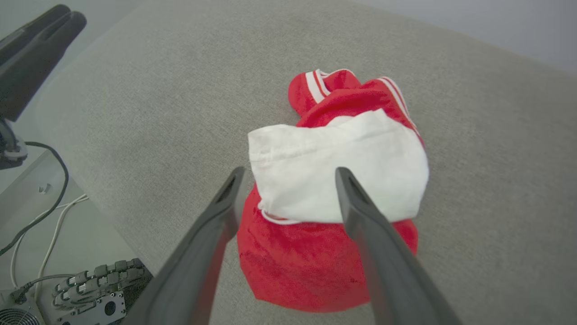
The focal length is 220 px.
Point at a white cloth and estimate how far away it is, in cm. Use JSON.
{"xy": [365, 142], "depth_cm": 14.0}
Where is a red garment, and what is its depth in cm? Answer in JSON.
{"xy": [301, 266], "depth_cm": 14.5}
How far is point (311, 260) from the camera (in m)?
0.145
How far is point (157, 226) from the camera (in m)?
0.255
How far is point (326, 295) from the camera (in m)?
0.149
